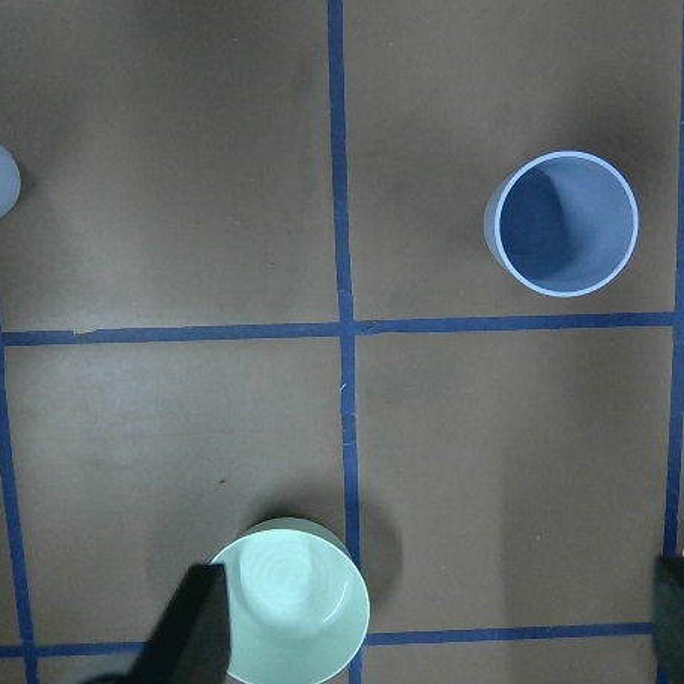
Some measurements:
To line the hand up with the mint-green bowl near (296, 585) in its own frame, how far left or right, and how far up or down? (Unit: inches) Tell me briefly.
You'd move 3.1 in left and 6.9 in down.
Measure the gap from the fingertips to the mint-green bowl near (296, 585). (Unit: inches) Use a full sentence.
The distance from the fingertips to the mint-green bowl near (296, 585) is 15.4 in.
